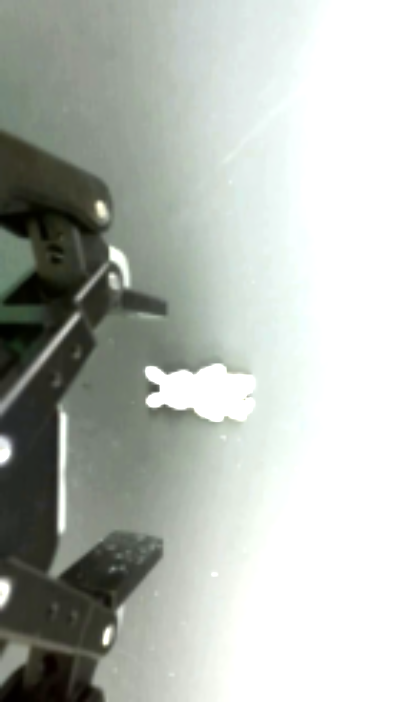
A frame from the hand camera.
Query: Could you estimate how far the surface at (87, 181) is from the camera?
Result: 10.2 cm
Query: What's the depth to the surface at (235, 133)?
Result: 37.9 cm
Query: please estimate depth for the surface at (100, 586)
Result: 12.7 cm
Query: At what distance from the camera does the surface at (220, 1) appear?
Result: 39.0 cm
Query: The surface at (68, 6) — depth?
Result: 43.3 cm
